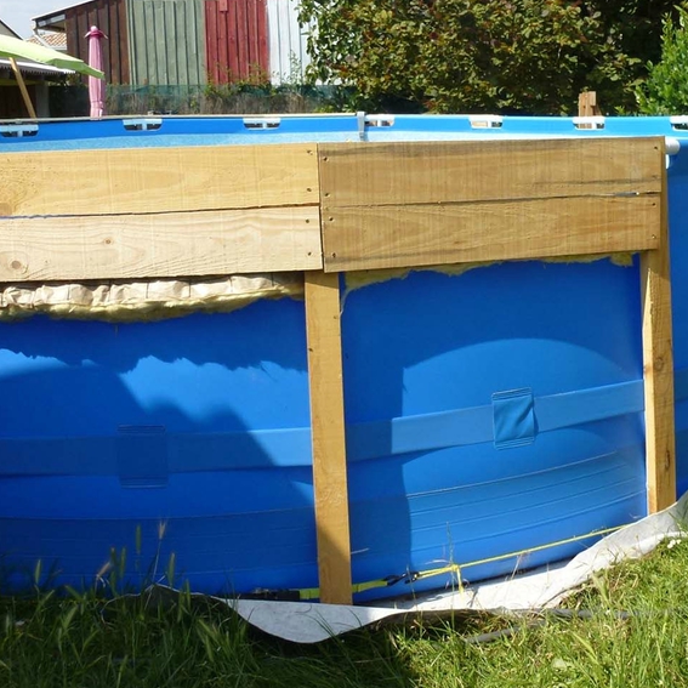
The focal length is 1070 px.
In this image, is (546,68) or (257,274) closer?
(257,274)

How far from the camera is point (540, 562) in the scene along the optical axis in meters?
3.28

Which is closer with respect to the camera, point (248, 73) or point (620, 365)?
point (620, 365)

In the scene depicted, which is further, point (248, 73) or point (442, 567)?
point (248, 73)

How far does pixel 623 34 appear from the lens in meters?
10.4

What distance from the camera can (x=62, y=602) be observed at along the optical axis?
291 centimetres

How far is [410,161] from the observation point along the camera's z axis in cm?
289

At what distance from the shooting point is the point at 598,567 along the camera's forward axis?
3.16m

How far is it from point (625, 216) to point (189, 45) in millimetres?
19477

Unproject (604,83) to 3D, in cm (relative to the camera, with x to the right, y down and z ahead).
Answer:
(255, -255, 1038)

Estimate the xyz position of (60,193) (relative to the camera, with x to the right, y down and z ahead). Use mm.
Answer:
(-743, -394, 2819)

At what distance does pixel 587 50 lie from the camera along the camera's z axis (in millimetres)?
10113

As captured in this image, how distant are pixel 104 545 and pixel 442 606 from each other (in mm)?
950

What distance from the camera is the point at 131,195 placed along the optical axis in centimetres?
281

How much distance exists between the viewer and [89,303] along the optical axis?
9.41ft

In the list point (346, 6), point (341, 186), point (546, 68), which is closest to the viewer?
point (341, 186)

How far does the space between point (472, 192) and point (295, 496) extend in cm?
98

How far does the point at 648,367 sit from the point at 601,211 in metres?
0.52

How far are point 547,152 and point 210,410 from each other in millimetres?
1195

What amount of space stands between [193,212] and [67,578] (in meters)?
1.10

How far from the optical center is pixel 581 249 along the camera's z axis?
10.3ft

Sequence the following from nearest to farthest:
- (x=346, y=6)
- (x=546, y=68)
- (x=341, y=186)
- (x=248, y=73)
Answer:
(x=341, y=186) < (x=546, y=68) < (x=346, y=6) < (x=248, y=73)

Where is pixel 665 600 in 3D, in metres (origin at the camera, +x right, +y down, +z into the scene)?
(0.85, 0.68, 2.85)
